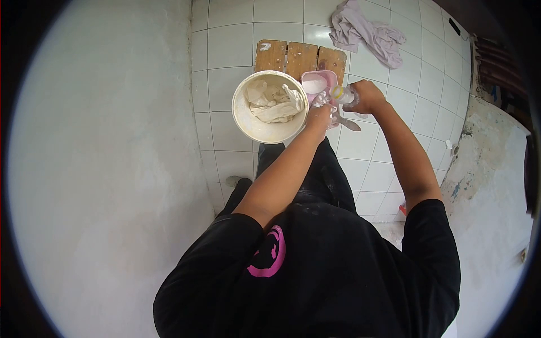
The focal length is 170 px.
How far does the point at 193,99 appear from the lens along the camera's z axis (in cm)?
104.4

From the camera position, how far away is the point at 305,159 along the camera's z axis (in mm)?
358

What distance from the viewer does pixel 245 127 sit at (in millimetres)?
444

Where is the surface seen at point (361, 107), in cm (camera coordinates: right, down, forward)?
(21.6, -16.5, 36.8)

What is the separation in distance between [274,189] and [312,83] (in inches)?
15.45

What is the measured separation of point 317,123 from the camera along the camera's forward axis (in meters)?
0.359

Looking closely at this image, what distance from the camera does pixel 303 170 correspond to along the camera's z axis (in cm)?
36.3

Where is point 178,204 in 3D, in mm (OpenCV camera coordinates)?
(-599, 185, 960)

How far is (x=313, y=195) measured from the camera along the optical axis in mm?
504

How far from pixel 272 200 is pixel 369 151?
114.9 cm

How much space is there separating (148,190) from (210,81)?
0.777m

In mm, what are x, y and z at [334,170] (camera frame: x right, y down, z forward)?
(228, -17, 621)

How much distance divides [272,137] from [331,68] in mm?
312

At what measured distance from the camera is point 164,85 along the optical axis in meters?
0.696

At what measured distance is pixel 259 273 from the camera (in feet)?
0.595

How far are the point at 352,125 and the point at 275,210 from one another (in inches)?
12.69

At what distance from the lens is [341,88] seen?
38.3cm
